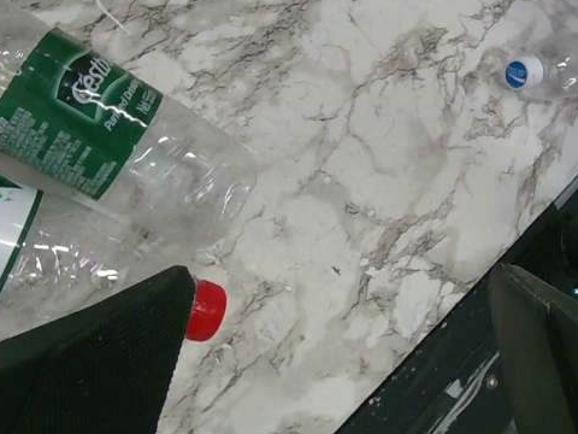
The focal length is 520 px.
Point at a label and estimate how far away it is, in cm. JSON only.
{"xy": [74, 110], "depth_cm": 22.7}
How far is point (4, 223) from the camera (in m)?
0.207
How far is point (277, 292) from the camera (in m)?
0.347
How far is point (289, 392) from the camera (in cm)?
34.5
